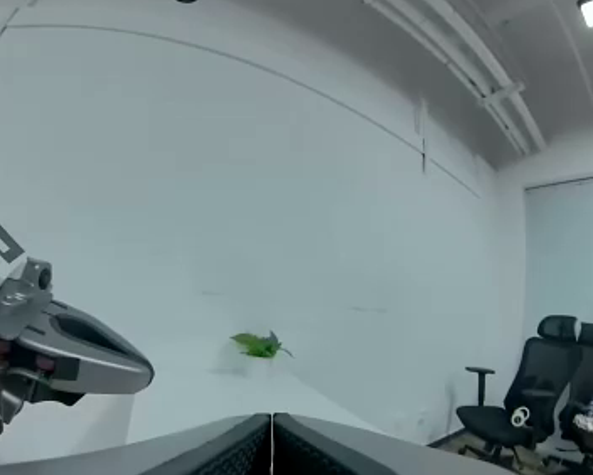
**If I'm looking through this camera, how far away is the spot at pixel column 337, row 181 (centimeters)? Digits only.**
127.2

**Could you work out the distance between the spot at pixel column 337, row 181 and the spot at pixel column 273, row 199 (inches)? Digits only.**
14.5

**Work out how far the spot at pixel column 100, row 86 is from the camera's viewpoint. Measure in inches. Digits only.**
31.8

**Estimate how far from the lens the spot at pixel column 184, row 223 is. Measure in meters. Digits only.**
0.907

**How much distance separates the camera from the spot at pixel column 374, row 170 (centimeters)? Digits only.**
140.9

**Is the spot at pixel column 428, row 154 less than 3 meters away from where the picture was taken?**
yes

